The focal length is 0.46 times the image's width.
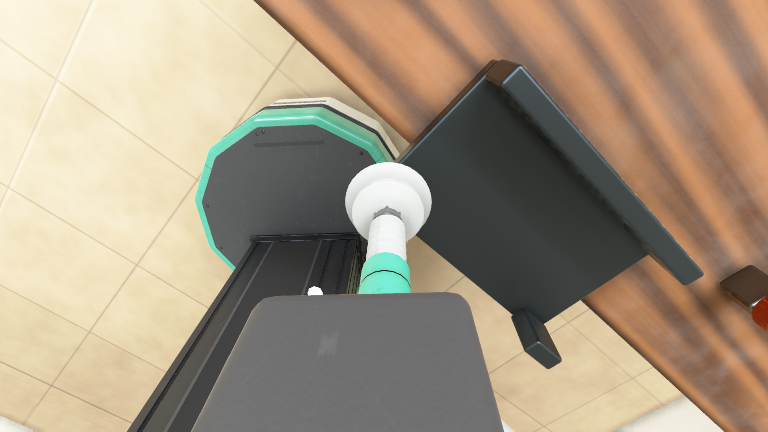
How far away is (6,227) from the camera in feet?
4.157

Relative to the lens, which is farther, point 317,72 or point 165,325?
point 165,325

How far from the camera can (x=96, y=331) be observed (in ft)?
4.868

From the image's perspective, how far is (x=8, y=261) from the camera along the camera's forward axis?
1.334 meters

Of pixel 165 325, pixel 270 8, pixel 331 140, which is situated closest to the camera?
pixel 270 8

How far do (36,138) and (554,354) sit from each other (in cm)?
149.5

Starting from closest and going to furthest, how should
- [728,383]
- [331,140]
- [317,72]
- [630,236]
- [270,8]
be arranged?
[270,8]
[630,236]
[728,383]
[331,140]
[317,72]

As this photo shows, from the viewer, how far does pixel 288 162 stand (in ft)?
2.851

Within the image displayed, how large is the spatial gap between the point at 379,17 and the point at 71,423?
7.957 feet

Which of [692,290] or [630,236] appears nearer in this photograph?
[630,236]

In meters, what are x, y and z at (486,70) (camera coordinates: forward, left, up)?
(0.258, -0.072, 0.103)

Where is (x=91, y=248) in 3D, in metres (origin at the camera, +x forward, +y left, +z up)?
(1.298, 1.040, -0.116)

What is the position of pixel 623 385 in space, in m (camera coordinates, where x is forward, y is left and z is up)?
(1.548, -1.015, -0.719)

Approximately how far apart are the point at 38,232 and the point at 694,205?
5.769 ft

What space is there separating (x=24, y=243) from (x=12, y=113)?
1.595 feet

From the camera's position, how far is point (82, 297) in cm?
140.3

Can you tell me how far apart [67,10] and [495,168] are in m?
1.240

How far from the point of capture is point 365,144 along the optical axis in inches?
33.30

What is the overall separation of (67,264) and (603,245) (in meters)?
1.693

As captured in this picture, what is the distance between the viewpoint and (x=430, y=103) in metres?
0.285

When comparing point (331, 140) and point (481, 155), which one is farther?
point (331, 140)

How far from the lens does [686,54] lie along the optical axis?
0.264m

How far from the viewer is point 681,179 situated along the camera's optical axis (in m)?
0.308
